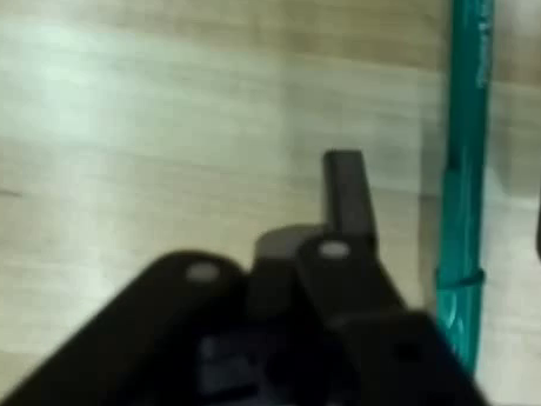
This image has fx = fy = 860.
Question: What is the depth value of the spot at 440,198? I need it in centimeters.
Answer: roughly 17.9 cm

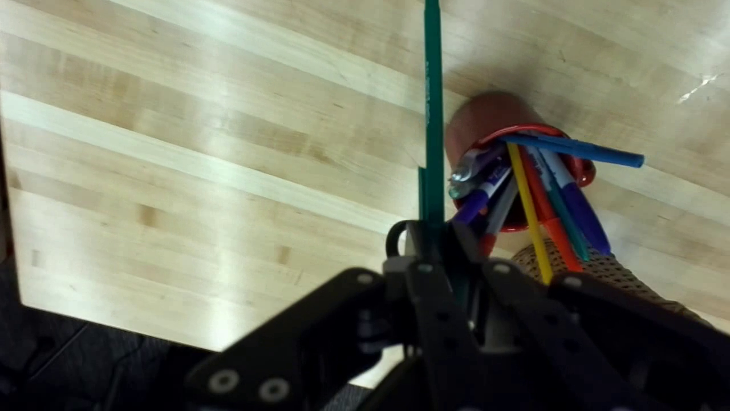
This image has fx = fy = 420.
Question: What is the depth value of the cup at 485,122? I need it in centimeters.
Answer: roughly 29.4 cm

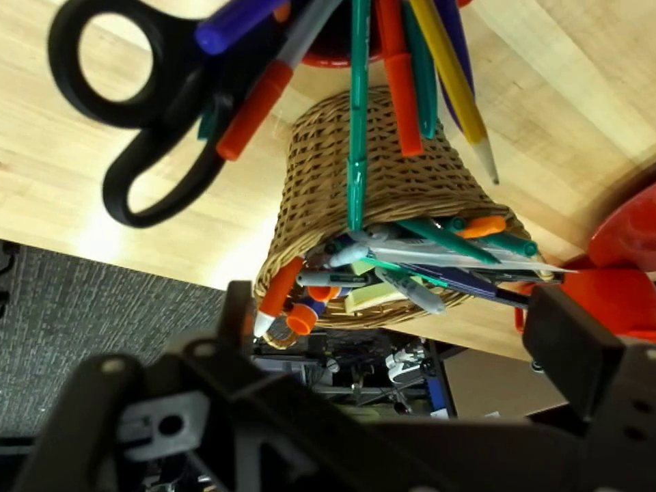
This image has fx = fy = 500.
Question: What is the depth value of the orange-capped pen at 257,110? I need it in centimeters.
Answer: roughly 17.0 cm

